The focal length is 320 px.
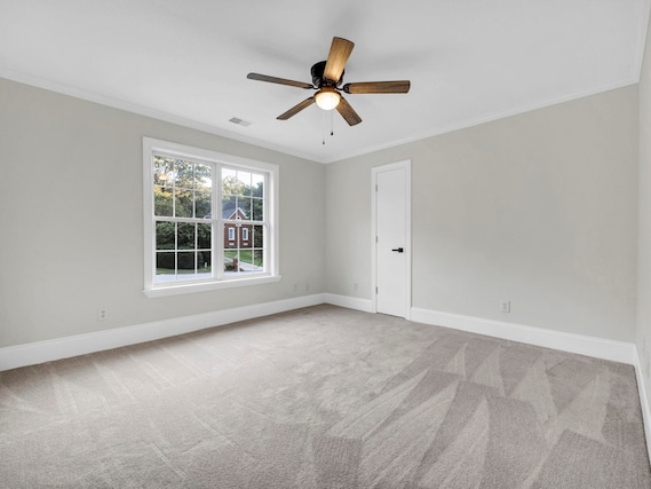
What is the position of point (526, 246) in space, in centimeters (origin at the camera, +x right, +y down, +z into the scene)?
(218, 3, 346)

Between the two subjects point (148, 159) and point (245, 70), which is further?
point (148, 159)

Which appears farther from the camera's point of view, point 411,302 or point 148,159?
point 411,302

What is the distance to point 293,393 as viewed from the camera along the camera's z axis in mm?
2353

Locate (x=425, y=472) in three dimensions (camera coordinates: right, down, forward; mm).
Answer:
(489, 1121, 1564)

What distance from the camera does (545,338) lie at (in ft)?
10.9

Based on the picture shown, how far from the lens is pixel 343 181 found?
532 centimetres

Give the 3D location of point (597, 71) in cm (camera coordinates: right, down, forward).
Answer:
(233, -148, 273)

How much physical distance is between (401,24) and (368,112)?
4.72ft

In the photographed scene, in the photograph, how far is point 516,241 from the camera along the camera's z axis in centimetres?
353

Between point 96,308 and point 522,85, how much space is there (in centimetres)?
467

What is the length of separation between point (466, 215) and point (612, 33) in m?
2.04

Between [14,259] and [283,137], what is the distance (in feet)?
10.4

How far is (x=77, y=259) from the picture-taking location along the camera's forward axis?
10.1ft

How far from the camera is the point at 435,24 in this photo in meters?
2.14

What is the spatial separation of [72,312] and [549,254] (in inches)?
189

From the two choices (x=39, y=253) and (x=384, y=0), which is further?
(x=39, y=253)

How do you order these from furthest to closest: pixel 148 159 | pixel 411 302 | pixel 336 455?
pixel 411 302
pixel 148 159
pixel 336 455

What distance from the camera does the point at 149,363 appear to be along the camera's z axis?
9.52 ft

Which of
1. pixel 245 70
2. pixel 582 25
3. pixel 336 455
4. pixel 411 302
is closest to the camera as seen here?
pixel 336 455

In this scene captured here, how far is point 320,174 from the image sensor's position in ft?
18.2

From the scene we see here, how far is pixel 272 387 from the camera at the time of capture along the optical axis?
244cm

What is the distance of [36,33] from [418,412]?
373 cm
